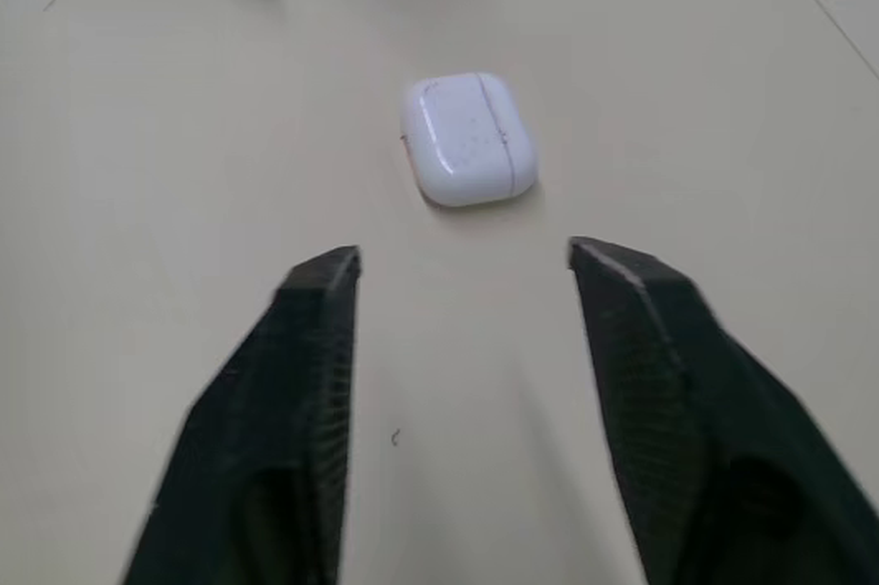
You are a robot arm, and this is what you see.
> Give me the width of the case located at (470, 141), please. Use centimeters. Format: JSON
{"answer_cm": 4.2}
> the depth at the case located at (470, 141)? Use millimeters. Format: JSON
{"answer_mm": 230}
